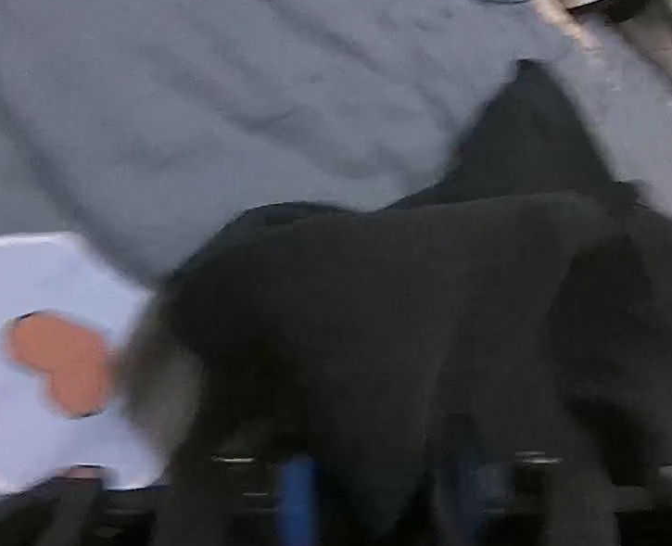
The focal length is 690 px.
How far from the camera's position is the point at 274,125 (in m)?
0.24

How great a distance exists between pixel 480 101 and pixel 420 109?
0.244ft

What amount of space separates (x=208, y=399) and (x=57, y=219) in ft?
0.19

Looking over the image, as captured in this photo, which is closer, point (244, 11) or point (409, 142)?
point (244, 11)

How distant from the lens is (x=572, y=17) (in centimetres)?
74.1

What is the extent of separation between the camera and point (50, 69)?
0.598 ft

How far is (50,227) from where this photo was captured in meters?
0.16

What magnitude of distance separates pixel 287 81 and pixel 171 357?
0.13 m

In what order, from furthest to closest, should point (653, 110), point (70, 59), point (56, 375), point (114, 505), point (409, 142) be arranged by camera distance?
1. point (653, 110)
2. point (409, 142)
3. point (70, 59)
4. point (56, 375)
5. point (114, 505)

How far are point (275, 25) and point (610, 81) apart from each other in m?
0.54

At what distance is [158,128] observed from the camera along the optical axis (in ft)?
0.67

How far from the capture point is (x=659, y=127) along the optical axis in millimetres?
762

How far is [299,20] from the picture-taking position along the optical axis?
0.944 ft

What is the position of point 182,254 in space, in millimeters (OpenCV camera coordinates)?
(-42, -5, 187)

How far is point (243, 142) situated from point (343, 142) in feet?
0.17

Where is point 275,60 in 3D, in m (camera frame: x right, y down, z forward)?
(-0.024, -0.083, 0.263)

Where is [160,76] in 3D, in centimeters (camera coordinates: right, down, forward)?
(-5.7, -6.3, 21.4)

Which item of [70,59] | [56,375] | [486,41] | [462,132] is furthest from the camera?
[486,41]

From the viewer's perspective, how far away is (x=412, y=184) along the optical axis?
0.29 meters

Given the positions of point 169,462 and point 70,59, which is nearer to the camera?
point 169,462

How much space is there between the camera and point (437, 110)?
335 millimetres

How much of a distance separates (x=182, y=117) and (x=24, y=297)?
8.8 cm
